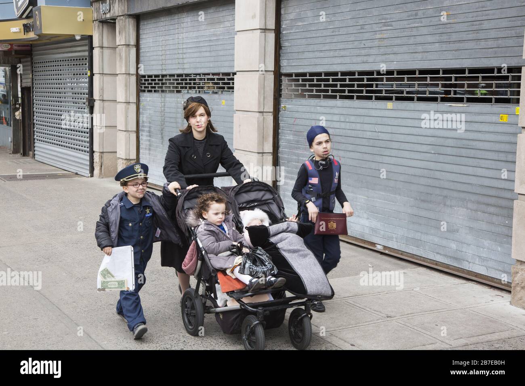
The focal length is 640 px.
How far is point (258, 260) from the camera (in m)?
4.750
